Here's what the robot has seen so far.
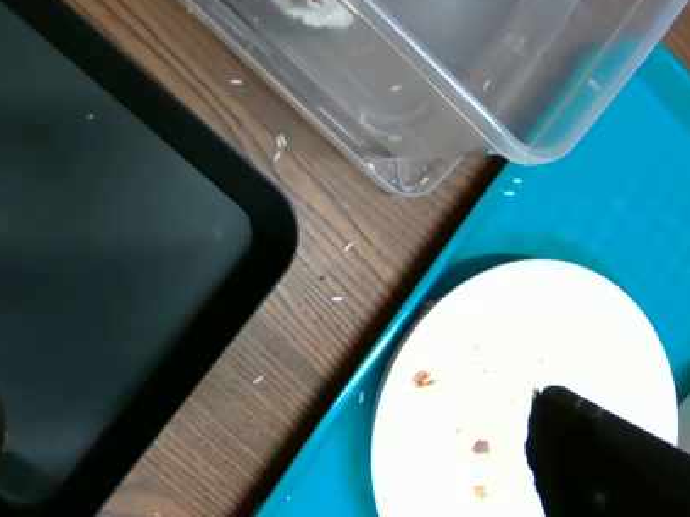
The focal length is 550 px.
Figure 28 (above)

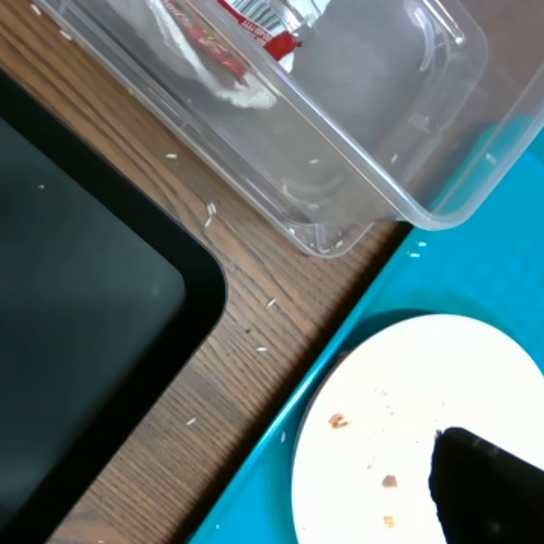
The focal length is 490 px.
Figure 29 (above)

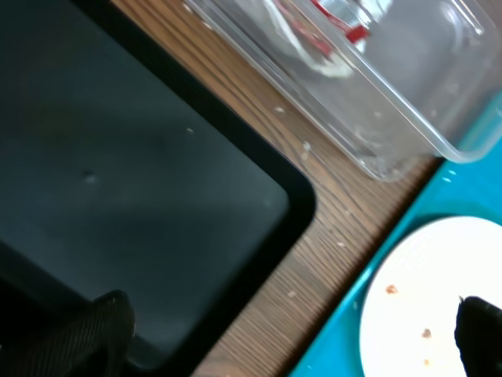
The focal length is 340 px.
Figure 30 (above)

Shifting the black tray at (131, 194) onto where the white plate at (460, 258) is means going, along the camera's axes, 0.263 m to the right, 0.058 m down and 0.064 m forward.
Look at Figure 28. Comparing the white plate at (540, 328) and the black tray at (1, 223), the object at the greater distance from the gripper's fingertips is the white plate.
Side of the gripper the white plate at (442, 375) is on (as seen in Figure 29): right
